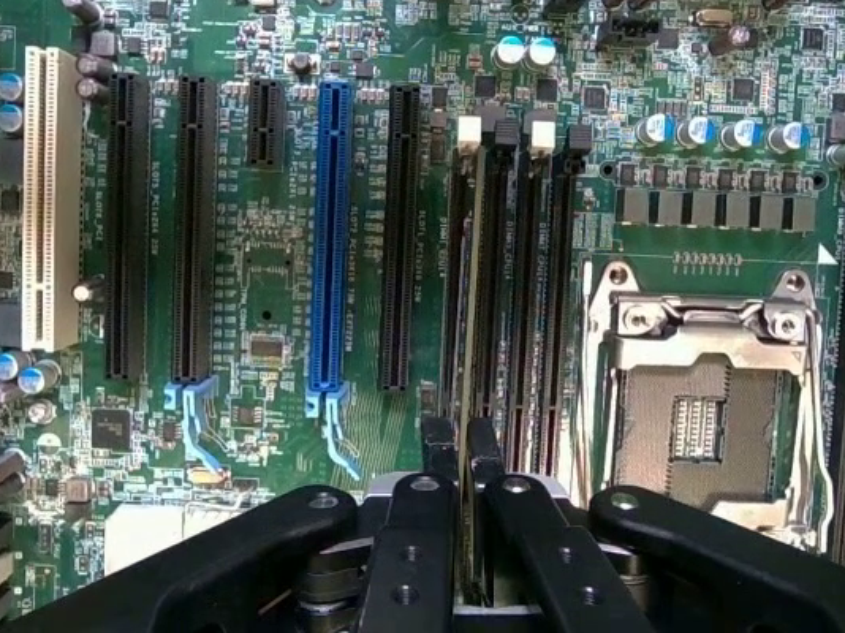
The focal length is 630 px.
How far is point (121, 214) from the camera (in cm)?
18.1
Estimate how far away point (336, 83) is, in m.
0.18
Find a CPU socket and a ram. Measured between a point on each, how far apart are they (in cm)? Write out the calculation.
CPU socket: at (709, 412), depth ≈ 19.2 cm
Ram: at (477, 285), depth ≈ 18.7 cm
Gap in the image plane ≈ 8.3 cm
Depth gap = 19.2 - 18.7 = 0.5 cm
Straight-line distance = √(gap in the image plane² + depth gap²) = √(8.3² + 0.5²) = 8.3 cm
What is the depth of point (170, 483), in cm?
19.3
